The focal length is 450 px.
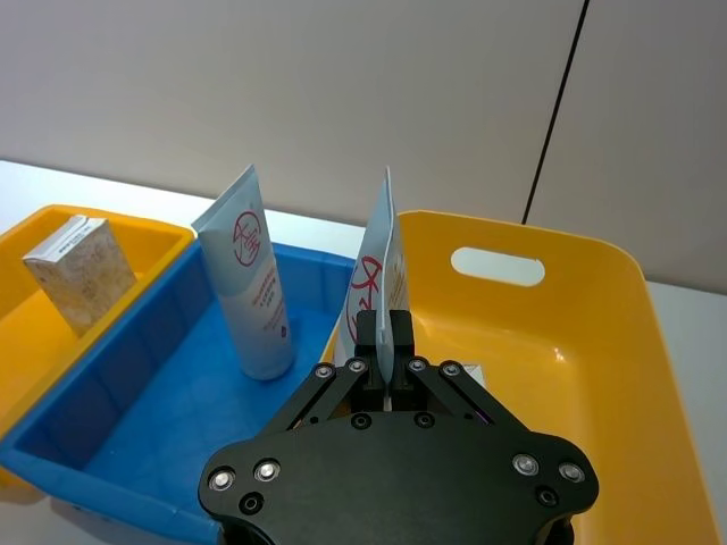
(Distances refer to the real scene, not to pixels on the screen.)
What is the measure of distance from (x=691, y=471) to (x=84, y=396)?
14.21 inches

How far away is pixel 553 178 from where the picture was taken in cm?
46.0

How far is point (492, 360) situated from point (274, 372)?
0.621 feet

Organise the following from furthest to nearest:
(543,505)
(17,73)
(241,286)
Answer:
1. (17,73)
2. (241,286)
3. (543,505)

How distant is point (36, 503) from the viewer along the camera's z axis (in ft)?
1.008

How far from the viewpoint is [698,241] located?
45.7 cm

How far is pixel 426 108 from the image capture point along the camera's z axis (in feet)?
1.433

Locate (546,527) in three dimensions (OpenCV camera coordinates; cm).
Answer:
(3.8, 5.4, 9.2)

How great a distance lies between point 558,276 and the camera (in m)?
0.367

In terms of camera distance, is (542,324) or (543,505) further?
(542,324)

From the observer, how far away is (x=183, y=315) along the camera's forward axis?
0.400m

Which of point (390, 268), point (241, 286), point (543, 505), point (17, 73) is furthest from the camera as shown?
point (17, 73)

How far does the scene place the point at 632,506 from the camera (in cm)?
25.1

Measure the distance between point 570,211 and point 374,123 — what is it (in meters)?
0.231

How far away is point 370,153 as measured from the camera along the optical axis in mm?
487

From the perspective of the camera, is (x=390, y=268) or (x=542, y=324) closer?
(x=390, y=268)

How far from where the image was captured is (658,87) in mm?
380

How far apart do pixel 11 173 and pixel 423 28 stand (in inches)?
24.20

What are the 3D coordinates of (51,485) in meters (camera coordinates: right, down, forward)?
(-0.176, 0.121, 0.247)

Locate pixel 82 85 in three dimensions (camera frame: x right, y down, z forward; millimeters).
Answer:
(-347, -227, 542)

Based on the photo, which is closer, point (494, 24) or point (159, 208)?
point (494, 24)

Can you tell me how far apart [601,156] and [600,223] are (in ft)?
0.261

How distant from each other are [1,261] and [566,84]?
0.543 m
